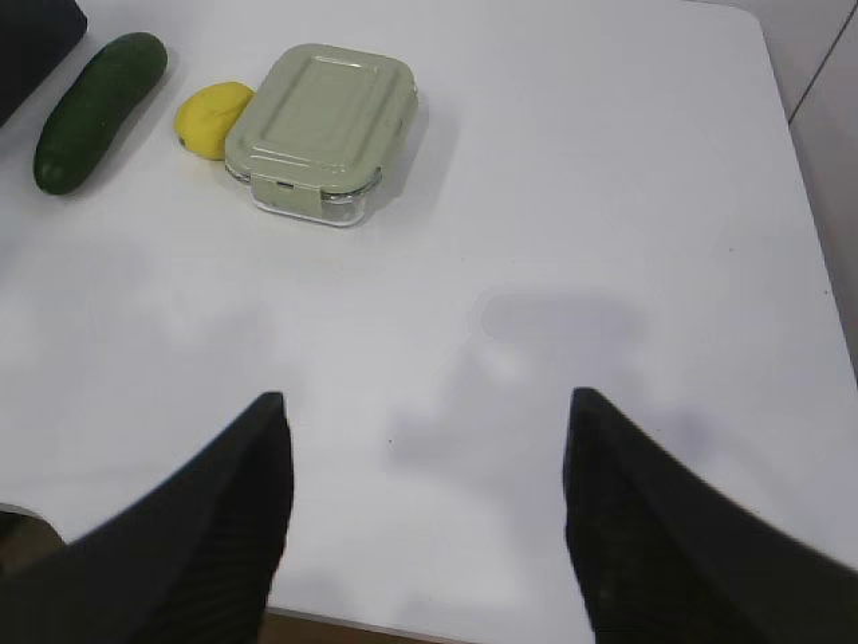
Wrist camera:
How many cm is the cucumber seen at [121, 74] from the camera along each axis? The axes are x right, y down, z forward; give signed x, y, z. -23.0, -16.5, 49.1
